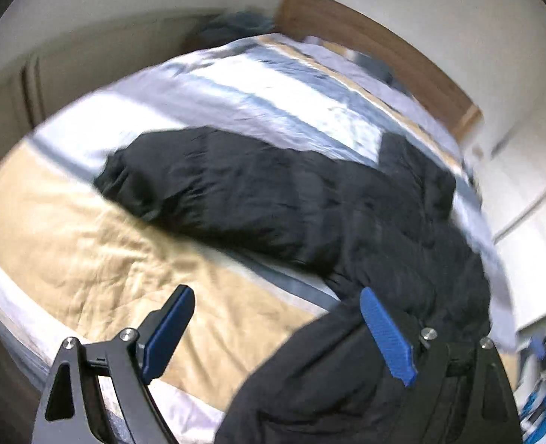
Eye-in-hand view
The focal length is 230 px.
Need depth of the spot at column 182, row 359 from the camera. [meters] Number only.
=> 0.194
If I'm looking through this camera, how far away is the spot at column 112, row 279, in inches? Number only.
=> 8.0
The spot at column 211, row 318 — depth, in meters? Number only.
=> 0.228
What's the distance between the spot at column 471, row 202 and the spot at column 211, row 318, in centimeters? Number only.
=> 134.0
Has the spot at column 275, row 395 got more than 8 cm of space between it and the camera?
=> Yes
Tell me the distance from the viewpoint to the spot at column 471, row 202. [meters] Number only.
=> 0.901
